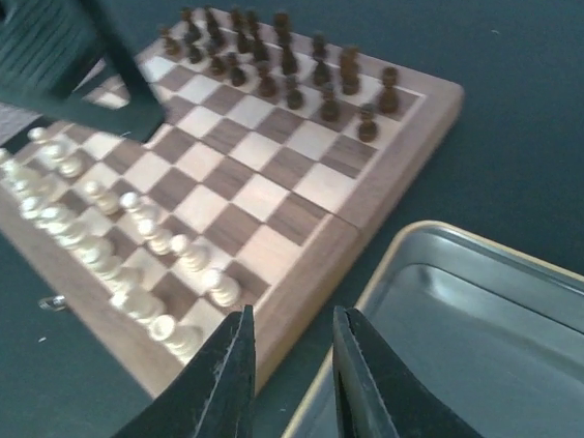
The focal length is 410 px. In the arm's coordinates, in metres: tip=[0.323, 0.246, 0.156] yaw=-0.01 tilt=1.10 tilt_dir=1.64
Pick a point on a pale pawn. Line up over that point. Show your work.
Pale pawn: pixel (225, 290)
Going straight down, the gripper lands at: (335, 418)
Gap right in the image ≈ -0.055 m
Gap up in the image ≈ 0.057 m
Image right, in the arm's axes = (cos(yaw), sin(yaw)) = (cos(-0.01), sin(-0.01)) = (1.000, -0.010)
Image up, in the arm's axes = (-sin(yaw), cos(yaw)) = (0.010, 1.000)
Move = gap right × image right + gap up × image up = -0.055 × (1.000, -0.010) + 0.057 × (0.010, 1.000) = (-0.054, 0.058) m
Target = tip + move = (0.323, 0.246) + (-0.054, 0.058) = (0.269, 0.304) m
Distance to move = √((-0.054)² + 0.058²) = 0.079 m
Lined up before the move (within 0.02 m)? 0.079 ≥ 0.02, so no
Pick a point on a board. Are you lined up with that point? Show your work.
Board: pixel (270, 184)
Going straight down, the gripper lands at: (335, 418)
Gap right in the image ≈ -0.033 m
Gap up in the image ≈ 0.137 m
Image right, in the arm's axes = (cos(yaw), sin(yaw)) = (cos(-0.01), sin(-0.01)) = (1.000, -0.010)
Image up, in the arm's axes = (-sin(yaw), cos(yaw)) = (0.010, 1.000)
Move = gap right × image right + gap up × image up = -0.033 × (1.000, -0.010) + 0.137 × (0.010, 1.000) = (-0.032, 0.137) m
Target = tip + move = (0.323, 0.246) + (-0.032, 0.137) = (0.291, 0.383) m
Distance to move = √((-0.032)² + 0.137²) = 0.141 m
Lined up (within 0.02 m)? 0.141 ≥ 0.02, so no
